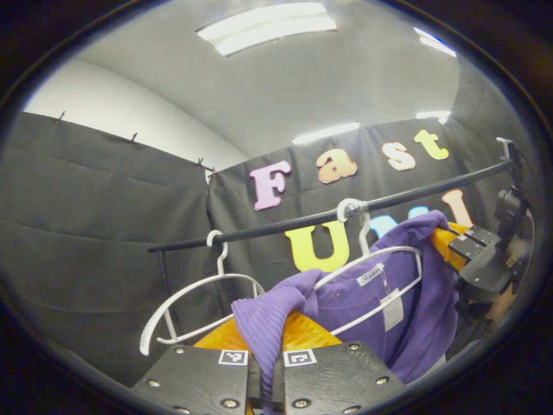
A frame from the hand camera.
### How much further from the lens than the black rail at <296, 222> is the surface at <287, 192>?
0.80 metres

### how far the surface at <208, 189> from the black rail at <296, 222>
1.18 metres

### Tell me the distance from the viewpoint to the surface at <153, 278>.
0.67 metres

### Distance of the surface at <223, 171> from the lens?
1.33 metres

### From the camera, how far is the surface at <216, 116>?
2.10 metres

